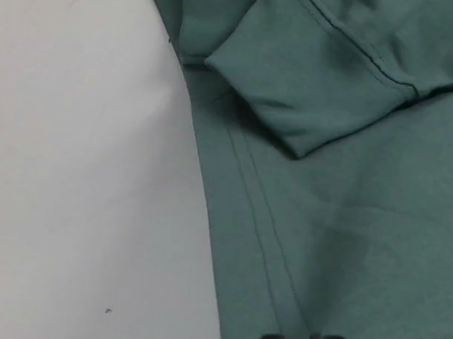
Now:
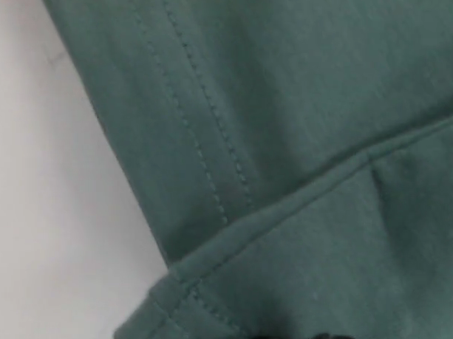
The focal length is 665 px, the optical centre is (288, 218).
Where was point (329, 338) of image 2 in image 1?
on the gripper
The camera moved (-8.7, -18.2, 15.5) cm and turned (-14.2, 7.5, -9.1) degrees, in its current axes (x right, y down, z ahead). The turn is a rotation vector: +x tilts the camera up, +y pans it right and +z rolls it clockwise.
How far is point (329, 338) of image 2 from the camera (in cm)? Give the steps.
Same point in image 1: it moves with the camera, so can't triangulate
Depth ≈ 11.3 cm
